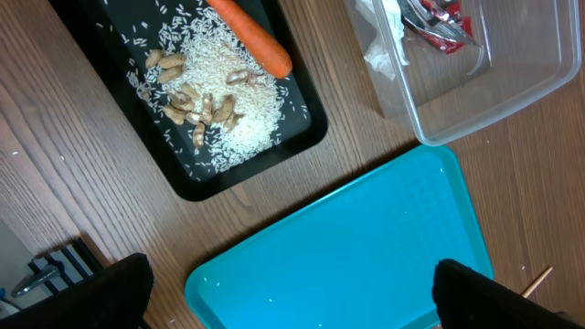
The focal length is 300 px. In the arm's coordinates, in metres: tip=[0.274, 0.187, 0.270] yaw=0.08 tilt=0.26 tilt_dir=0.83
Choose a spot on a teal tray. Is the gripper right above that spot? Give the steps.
Teal tray: at (334, 270)
Spot straight below the gripper: (249, 131)
Error right in the image: about 0.116 m
Error up in the image: about -0.205 m
Image right, in the arm's axes = (cos(yaw), sin(yaw)) = (cos(0.08), sin(0.08)) = (0.997, 0.080)
Image up, in the arm's axes = (-sin(yaw), cos(yaw)) = (-0.080, 0.997)
Move = error right * image right + error up * image up = 0.116 * (0.997, 0.080) + (-0.205) * (-0.080, 0.997) = (0.132, -0.195) m
Target = tip + move = (0.274, 0.187) + (0.132, -0.195) = (0.406, -0.008) m
Distance to move = sqrt(0.132^2 + (-0.195)^2) = 0.235 m
Lined up (within 0.02 m)? 0.235 >= 0.02, so no
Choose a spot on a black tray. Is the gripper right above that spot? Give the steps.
Black tray: at (196, 183)
Spot straight below the gripper: (249, 131)
Error right in the image: about -0.066 m
Error up in the image: about -0.061 m
Image right, in the arm's axes = (cos(yaw), sin(yaw)) = (cos(0.08), sin(0.08)) = (0.997, 0.080)
Image up, in the arm's axes = (-sin(yaw), cos(yaw)) = (-0.080, 0.997)
Move = error right * image right + error up * image up = -0.066 * (0.997, 0.080) + (-0.061) * (-0.080, 0.997) = (-0.061, -0.066) m
Target = tip + move = (0.274, 0.187) + (-0.061, -0.066) = (0.213, 0.121) m
Distance to move = sqrt((-0.061)^2 + (-0.066)^2) = 0.090 m
Lined up (within 0.02 m)? 0.090 >= 0.02, so no
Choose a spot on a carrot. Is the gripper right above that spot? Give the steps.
Carrot: at (267, 50)
Spot straight below the gripper: (249, 131)
Error right in the image: about 0.020 m
Error up in the image: about 0.089 m
Image right, in the arm's axes = (cos(yaw), sin(yaw)) = (cos(0.08), sin(0.08)) = (0.997, 0.080)
Image up, in the arm's axes = (-sin(yaw), cos(yaw)) = (-0.080, 0.997)
Move = error right * image right + error up * image up = 0.020 * (0.997, 0.080) + 0.089 * (-0.080, 0.997) = (0.013, 0.090) m
Target = tip + move = (0.274, 0.187) + (0.013, 0.090) = (0.287, 0.277) m
Distance to move = sqrt(0.013^2 + 0.090^2) = 0.091 m
Lined up (within 0.02 m)? 0.091 >= 0.02, so no
